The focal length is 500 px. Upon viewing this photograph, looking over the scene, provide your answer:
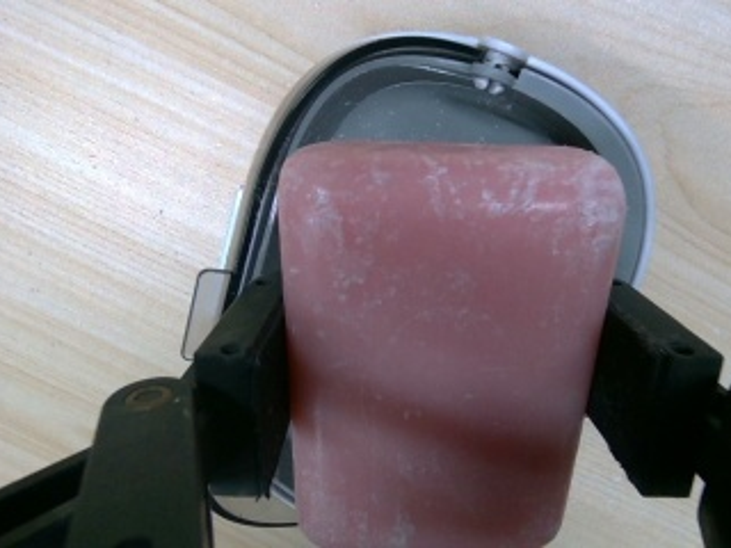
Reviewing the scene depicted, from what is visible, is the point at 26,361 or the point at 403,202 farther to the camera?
the point at 26,361

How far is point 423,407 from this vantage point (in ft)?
0.259

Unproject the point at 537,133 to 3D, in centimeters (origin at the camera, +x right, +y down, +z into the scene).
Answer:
(4.4, -3.6, 12.5)

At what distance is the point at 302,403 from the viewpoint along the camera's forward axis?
0.084m

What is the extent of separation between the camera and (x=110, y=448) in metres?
0.060

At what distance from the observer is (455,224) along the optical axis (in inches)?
2.73

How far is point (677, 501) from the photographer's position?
172 millimetres

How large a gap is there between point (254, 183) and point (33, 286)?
0.314 feet

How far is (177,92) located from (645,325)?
146 mm

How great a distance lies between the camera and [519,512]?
0.272 ft

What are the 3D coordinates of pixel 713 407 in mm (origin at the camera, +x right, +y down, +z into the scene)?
(50, 19, 69)

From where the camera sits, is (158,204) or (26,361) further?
(26,361)

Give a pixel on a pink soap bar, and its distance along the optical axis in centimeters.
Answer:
[444, 343], 7.5 centimeters

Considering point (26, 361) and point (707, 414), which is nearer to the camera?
point (707, 414)

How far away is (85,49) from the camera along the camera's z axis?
0.516 feet

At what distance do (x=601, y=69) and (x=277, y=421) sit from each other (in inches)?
5.04

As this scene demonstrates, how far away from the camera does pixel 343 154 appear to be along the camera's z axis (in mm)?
72

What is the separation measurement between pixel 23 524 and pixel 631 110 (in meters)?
0.161
